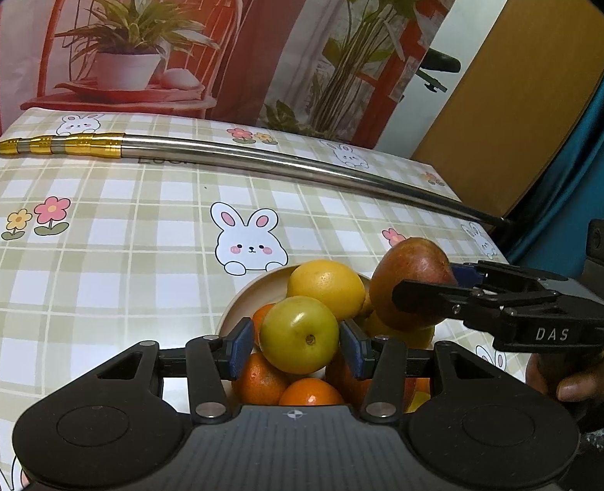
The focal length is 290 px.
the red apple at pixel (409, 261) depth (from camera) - 6.7 inches.
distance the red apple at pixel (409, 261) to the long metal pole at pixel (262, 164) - 9.7 inches.
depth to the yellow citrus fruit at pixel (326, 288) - 8.1 inches.
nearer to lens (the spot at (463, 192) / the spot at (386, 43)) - The spot at (386, 43).
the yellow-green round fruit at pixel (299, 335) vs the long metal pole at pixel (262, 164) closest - The yellow-green round fruit.
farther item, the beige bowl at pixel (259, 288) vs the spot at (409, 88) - The spot at (409, 88).
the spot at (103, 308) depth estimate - 6.9 inches.
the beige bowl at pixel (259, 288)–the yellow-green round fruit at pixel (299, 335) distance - 3.3 inches.
